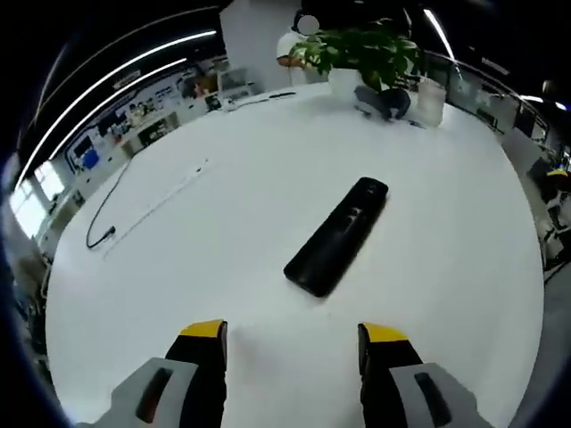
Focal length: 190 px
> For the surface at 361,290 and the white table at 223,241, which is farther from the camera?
The white table at 223,241.
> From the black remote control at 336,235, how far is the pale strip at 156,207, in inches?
roughly 11.1 in
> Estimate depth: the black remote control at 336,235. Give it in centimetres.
Approximately 16.4 cm.
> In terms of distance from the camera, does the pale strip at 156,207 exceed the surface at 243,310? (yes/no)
yes
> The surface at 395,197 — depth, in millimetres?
About 209 mm.
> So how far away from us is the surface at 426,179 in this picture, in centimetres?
Its depth is about 22.7 cm.
